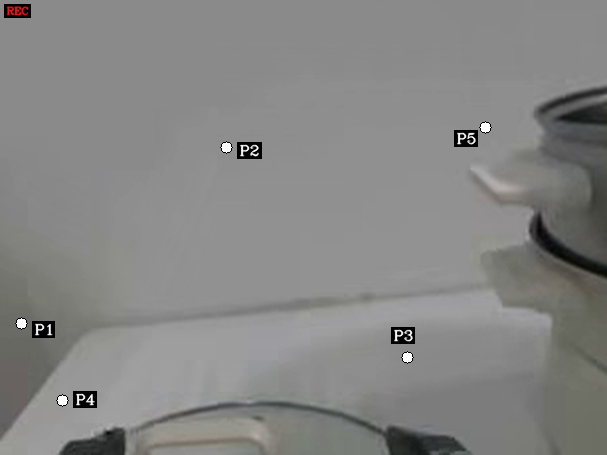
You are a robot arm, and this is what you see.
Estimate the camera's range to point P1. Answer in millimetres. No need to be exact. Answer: 749 mm.
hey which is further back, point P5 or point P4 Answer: Point P5.
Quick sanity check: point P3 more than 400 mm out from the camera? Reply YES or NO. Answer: YES.
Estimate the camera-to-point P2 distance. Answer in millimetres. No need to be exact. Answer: 704 mm.
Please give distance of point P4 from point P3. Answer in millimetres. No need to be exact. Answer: 322 mm.
